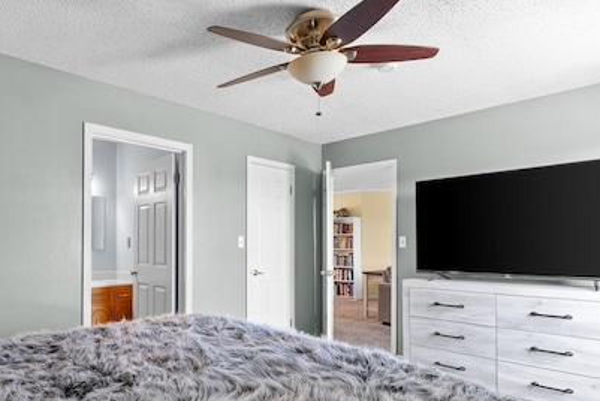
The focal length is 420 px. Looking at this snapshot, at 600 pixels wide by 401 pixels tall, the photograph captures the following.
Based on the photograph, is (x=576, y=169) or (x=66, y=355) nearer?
(x=66, y=355)

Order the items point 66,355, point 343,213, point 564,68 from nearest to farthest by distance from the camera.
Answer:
1. point 66,355
2. point 564,68
3. point 343,213

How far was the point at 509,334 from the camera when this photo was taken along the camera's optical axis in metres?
3.16

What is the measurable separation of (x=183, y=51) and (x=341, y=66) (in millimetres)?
1061

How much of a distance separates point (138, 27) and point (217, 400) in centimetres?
213

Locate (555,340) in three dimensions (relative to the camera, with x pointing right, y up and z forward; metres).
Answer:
(1.73, -0.97, 2.97)

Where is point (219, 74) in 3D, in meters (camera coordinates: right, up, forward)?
(-0.59, 0.88, 3.01)

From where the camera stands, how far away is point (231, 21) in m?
2.32

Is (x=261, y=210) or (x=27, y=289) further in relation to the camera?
(x=261, y=210)

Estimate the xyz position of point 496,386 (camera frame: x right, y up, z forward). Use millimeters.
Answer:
(1451, -1405, 3173)

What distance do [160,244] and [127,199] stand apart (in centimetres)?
140

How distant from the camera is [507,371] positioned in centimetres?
313

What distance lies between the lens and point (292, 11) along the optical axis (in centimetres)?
224

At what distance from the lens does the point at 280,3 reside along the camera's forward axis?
2176 mm

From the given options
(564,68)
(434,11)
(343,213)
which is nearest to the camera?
(434,11)

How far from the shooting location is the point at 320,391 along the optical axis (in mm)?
1091

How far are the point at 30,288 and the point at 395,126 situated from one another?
11.6ft

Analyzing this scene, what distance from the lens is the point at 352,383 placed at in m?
1.20

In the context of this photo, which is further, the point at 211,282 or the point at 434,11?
the point at 211,282

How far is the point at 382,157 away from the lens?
453 cm

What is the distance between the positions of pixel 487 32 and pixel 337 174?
2433 millimetres

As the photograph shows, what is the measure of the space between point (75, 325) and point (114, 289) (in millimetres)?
1288

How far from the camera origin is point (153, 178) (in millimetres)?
3896
